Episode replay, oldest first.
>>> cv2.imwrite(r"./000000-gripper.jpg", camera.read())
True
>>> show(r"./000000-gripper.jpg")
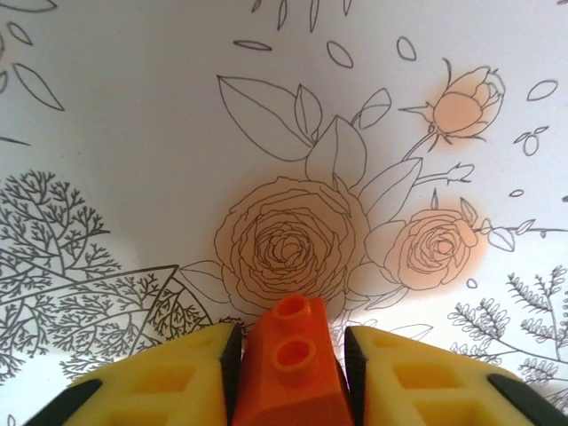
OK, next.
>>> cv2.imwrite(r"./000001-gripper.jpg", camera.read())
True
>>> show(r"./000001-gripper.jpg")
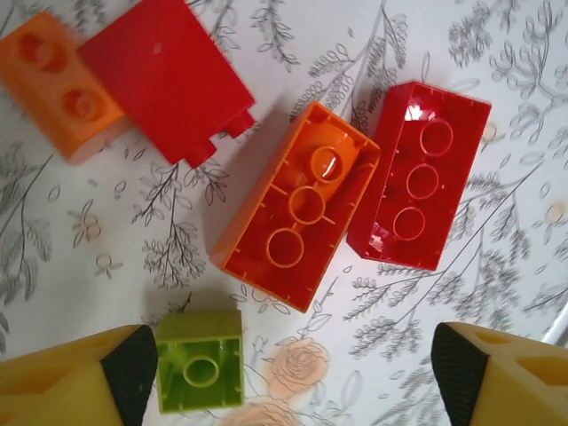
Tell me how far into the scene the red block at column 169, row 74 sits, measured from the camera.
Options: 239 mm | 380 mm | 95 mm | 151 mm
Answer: 95 mm
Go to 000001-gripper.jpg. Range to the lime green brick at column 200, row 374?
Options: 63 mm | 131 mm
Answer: 131 mm
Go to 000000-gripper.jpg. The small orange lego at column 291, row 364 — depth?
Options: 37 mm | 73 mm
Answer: 73 mm
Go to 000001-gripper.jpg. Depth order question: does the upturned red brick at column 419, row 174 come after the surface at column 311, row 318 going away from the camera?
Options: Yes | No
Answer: No
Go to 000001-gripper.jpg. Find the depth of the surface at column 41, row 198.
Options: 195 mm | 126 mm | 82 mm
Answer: 126 mm
